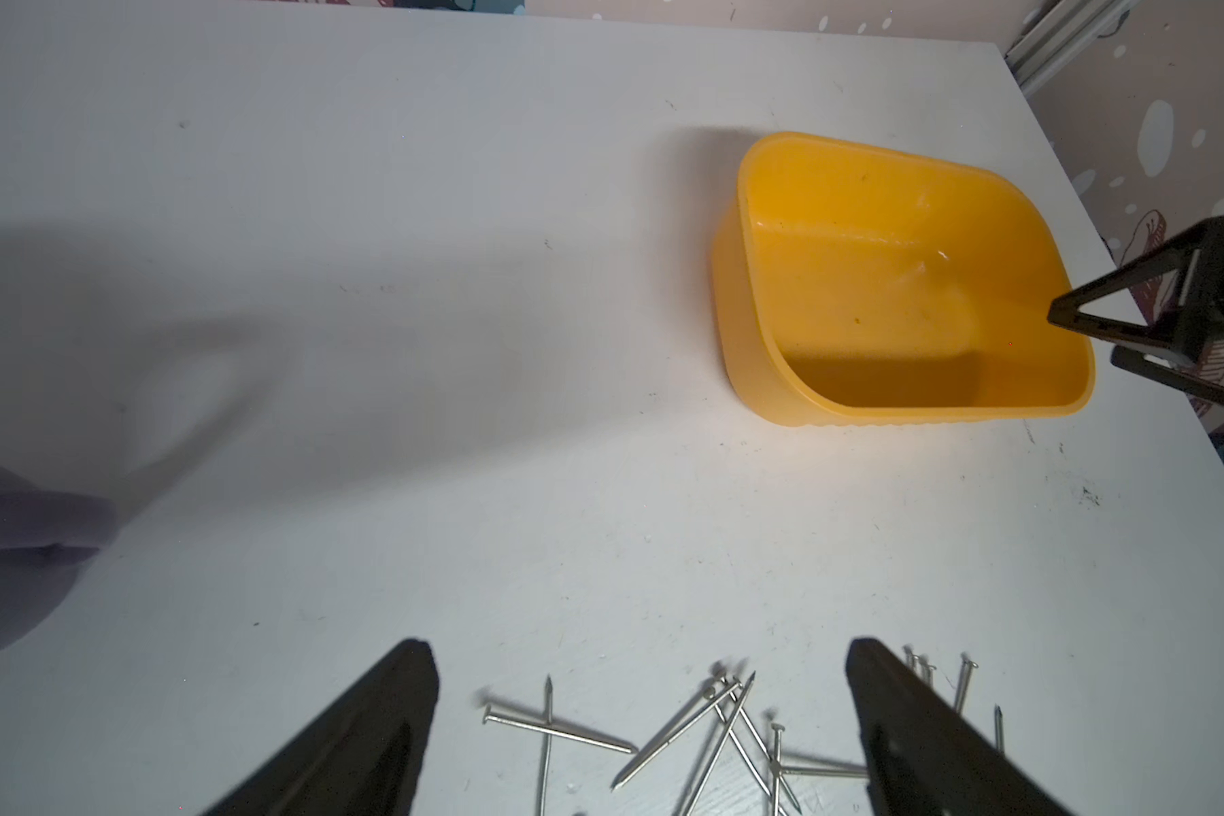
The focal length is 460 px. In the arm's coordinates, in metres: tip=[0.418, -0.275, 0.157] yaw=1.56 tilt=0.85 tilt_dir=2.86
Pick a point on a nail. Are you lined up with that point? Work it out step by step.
Nail: at (491, 718)
Spot straight below the gripper: (559, 610)
Error right in the picture: about -0.028 m
Error up in the picture: about -0.040 m
Picture right, in the arm's axes = (cos(yaw), sin(yaw)) = (cos(1.56), sin(1.56)) = (0.011, 1.000)
Picture up, in the arm's axes = (-sin(yaw), cos(yaw)) = (-1.000, 0.011)
Move = error right * picture right + error up * picture up = -0.028 * (0.011, 1.000) + (-0.040) * (-1.000, 0.011) = (0.040, -0.028) m
New position = tip + move = (0.418, -0.275) + (0.040, -0.028) = (0.458, -0.303) m
Length of the move = sqrt(0.040^2 + (-0.028)^2) = 0.049 m
Lined up (within 0.02 m)? 0.049 >= 0.02, so no
